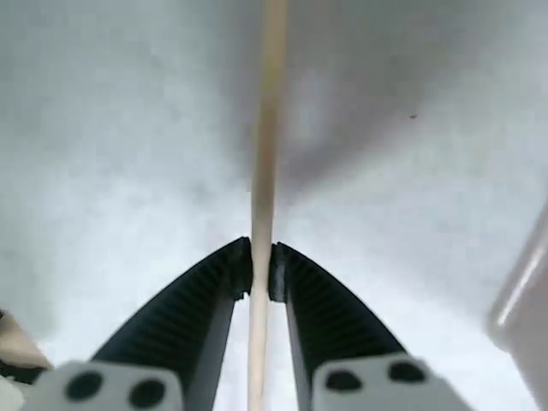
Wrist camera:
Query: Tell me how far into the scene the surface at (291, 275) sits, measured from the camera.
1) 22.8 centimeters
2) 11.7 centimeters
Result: 2) 11.7 centimeters
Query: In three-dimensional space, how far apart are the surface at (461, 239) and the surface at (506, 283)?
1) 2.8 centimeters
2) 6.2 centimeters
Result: 1) 2.8 centimeters
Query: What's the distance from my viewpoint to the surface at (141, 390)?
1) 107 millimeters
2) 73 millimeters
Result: 2) 73 millimeters
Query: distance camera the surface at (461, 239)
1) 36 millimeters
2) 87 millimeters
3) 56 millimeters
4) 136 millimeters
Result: 4) 136 millimeters
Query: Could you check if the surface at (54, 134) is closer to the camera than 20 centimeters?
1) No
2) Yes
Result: 2) Yes
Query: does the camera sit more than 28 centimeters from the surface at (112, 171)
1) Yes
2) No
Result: 2) No
